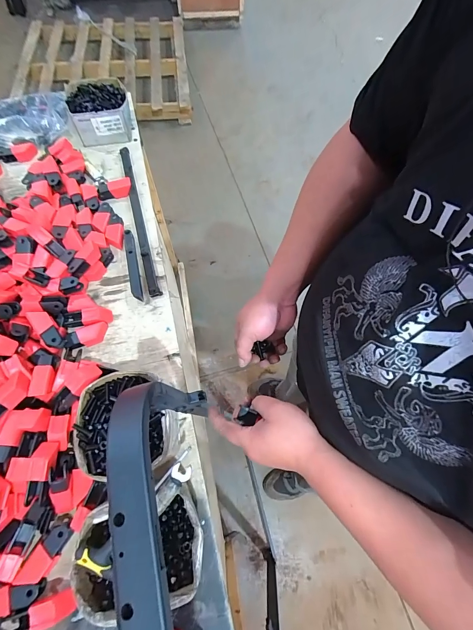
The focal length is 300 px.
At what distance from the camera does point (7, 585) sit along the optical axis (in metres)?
0.421

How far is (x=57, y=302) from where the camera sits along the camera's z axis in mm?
586

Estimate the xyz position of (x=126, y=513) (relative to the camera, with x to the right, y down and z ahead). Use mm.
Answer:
(-78, 142, 211)

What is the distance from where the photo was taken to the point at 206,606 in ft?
1.419

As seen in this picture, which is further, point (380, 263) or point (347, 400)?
point (347, 400)

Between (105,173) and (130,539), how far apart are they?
2.949 ft

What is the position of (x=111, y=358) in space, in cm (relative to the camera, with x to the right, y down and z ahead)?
(-24.9, 8.7, 59.1)

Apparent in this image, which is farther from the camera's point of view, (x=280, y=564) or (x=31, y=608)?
(x=280, y=564)

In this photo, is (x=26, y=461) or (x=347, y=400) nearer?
(x=347, y=400)

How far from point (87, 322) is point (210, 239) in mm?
1295

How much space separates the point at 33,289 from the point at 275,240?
60.42 inches

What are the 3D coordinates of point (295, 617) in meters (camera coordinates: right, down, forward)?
(0.202, 1.030, 1.007)

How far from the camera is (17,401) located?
483 mm

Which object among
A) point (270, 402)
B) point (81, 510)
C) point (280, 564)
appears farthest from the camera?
point (280, 564)

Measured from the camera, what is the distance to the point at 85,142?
889 mm

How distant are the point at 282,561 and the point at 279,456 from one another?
1.008m

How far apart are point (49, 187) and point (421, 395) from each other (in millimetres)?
892

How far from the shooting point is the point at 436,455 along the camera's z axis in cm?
23.3

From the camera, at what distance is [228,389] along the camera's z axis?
133.0cm

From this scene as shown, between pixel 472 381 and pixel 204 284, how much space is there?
1.394 m

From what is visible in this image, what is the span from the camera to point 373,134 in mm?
325

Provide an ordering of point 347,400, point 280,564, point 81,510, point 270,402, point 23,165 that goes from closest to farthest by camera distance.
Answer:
point 347,400 → point 270,402 → point 81,510 → point 23,165 → point 280,564

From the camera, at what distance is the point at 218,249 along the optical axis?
1.743 metres
